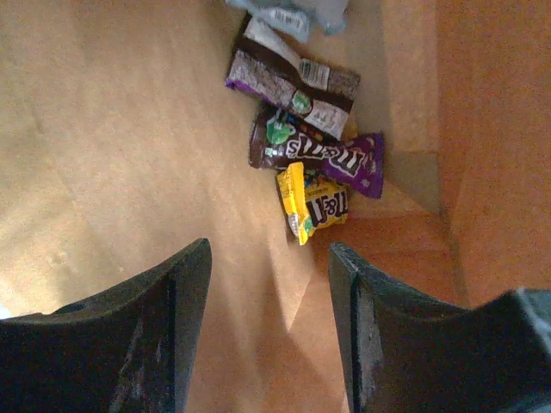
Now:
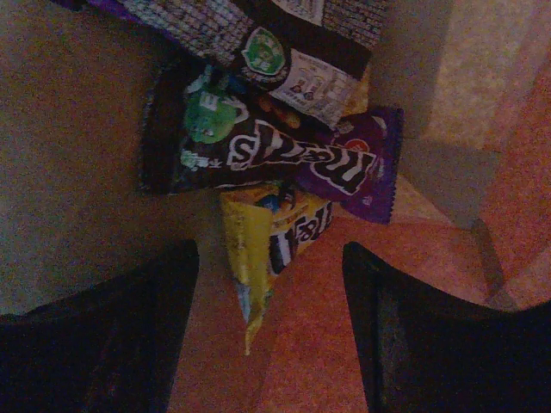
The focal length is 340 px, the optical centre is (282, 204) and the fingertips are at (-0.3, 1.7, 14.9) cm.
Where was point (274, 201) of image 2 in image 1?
[306, 181]
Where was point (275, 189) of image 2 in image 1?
[309, 176]
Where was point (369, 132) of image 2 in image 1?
[362, 144]
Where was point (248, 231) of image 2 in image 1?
[293, 180]
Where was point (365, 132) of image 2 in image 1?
[360, 145]
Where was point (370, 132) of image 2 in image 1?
[363, 144]
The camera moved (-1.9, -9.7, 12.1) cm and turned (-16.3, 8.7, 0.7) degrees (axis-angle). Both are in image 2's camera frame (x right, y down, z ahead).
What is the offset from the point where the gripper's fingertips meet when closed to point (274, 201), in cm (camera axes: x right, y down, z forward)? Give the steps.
Match in image 1: (306, 181)
Lens distortion: small
Without the rotation = (306, 181) rotated by (16.3, -8.7, -0.7) degrees = (253, 79)
Parallax in y = 79 - 201 = -122 px
Pixels from centre = 79 - 204 = -125 px
Depth = (focal length * move down - pixels from centre * move ahead) / parallax = (340 * (-9.7) - (-125) * 12.1) / (-122) = (-3298 - (-1512.5)) / (-122) = -1785.5 / (-122) = 14.6 cm
Right of the camera = (x - centre x) * depth / focal length = (274 - 282) * 14.6 / 340 = -0.3 cm
Down from the camera = (y - centre y) * depth / focal length = (201 - 204) * 14.6 / 340 = -0.1 cm
Offset = (right, down, depth) - fingertips = (-0.3, -0.1, 14.6) - (-0.3, 1.7, 14.9) = (0.0, -1.8, -0.3) cm
Is that point where the fingertips would close? maybe
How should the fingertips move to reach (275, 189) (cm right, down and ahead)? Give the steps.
Match in image 1: (309, 176)
Lens distortion: small
Without the rotation = (309, 176) rotated by (16.3, -8.7, -0.7) degrees = (256, 73)
Parallax in y = 73 - 189 = -116 px
Pixels from centre = 73 - 204 = -131 px
Depth = (focal length * move down - pixels from centre * move ahead) / parallax = (340 * (-9.7) - (-131) * 12.1) / (-116) = (-3298 - (-1585.1)) / (-116) = -1712.9 / (-116) = 14.8 cm
Right of the camera = (x - centre x) * depth / focal length = (275 - 282) * 14.8 / 340 = -0.3 cm
Down from the camera = (y - centre y) * depth / focal length = (189 - 204) * 14.8 / 340 = -0.7 cm
Offset = (right, down, depth) - fingertips = (-0.3, -0.7, 14.8) - (-0.3, 1.7, 14.9) = (0.0, -2.4, -0.1) cm
Is that point where the fingertips would close? no
